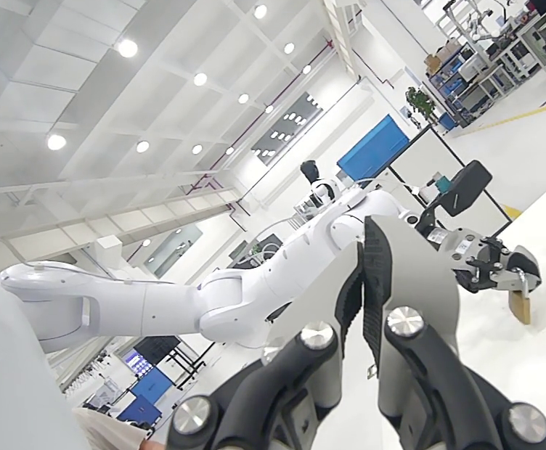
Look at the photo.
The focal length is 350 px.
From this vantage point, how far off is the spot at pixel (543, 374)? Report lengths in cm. Maybe 29.1 centimetres.
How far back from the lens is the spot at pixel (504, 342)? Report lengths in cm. Looks like 37.3 centimetres.
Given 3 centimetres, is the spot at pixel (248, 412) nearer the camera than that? no
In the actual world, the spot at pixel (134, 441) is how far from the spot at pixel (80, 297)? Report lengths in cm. Best guess: 58.7 centimetres.
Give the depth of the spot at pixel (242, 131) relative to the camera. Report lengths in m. 6.245 metres or so.
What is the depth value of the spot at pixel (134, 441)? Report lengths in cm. Somewhere near 92.1 centimetres.
